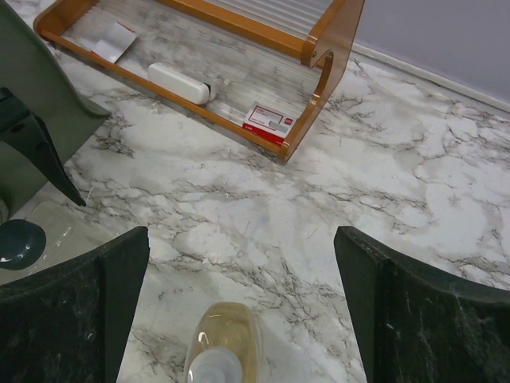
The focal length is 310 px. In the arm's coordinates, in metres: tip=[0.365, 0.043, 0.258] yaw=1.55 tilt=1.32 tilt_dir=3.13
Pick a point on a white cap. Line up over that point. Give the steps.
White cap: at (215, 366)
Going straight down, the gripper lands at: (258, 295)
Gap right in the image: about -0.021 m
Gap up in the image: about -0.061 m
Image right, in the arm's axes = (cos(yaw), sin(yaw)) = (cos(1.55), sin(1.55)) = (0.021, 1.000)
Image up, in the arm's axes = (-sin(yaw), cos(yaw)) = (-1.000, 0.021)
Move = gap right * image right + gap up * image up = -0.021 * (0.021, 1.000) + (-0.061) * (-1.000, 0.021) = (0.061, -0.022) m
New position = tip + move = (0.365, 0.043) + (0.061, -0.022) = (0.426, 0.021) m
Distance to move = sqrt(0.061^2 + (-0.022)^2) = 0.065 m
Already lined up (within 0.02 m)? 0.065 >= 0.02, so no
